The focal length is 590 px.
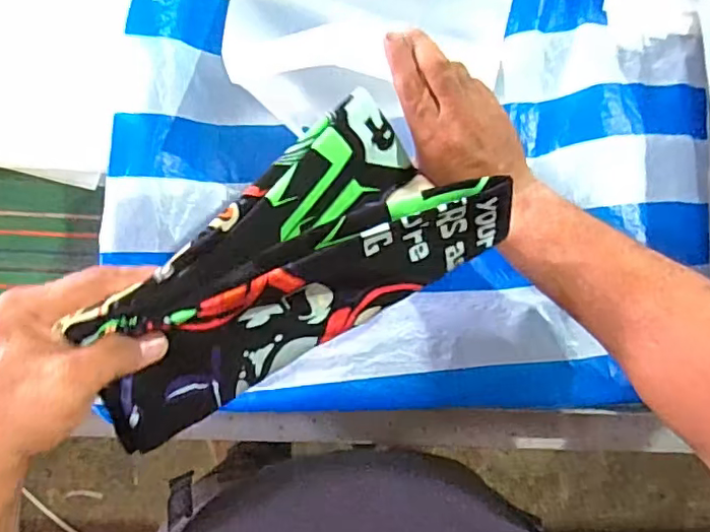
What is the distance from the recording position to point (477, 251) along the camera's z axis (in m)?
0.395

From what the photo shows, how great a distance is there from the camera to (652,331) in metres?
0.366

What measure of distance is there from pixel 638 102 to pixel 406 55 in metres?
0.245

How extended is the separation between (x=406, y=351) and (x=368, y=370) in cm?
3.4

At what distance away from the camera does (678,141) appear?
21.67 inches

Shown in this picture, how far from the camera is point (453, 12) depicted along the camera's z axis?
22.22 inches

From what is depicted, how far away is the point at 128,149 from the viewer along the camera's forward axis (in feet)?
1.553

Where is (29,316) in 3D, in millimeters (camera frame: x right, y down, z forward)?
(-177, 27, 314)

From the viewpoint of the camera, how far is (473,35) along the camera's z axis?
562 millimetres

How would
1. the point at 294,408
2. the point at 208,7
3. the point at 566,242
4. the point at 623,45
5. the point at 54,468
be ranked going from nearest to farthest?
the point at 566,242 → the point at 294,408 → the point at 208,7 → the point at 623,45 → the point at 54,468

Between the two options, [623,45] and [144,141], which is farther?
[623,45]

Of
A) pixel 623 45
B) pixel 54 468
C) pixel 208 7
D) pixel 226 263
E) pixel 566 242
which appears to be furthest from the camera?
pixel 54 468

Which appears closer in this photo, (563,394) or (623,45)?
(563,394)

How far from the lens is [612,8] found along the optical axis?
1.897 feet

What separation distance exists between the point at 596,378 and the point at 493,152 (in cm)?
20.0

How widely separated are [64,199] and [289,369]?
0.814 ft

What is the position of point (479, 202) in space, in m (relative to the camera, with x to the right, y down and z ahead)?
(0.075, -0.038, 0.361)

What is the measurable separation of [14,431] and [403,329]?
10.99 inches

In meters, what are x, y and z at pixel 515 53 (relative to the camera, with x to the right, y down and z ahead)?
(0.148, -0.197, 0.559)

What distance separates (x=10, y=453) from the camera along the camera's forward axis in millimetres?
306

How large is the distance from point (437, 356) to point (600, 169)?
0.226 meters

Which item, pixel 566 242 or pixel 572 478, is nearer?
pixel 566 242

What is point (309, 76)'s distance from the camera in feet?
1.683
